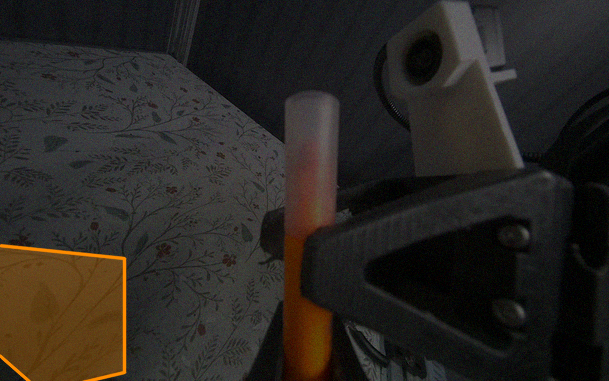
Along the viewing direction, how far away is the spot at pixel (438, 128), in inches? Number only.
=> 4.4
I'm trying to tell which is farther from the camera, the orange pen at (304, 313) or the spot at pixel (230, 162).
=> spot at pixel (230, 162)
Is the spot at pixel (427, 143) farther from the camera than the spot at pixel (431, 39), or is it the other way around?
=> spot at pixel (427, 143)
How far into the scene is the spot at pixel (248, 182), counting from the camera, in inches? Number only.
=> 15.9
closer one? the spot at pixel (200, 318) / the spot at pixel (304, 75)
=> spot at pixel (200, 318)
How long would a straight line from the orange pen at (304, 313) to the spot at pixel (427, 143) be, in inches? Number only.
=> 4.2
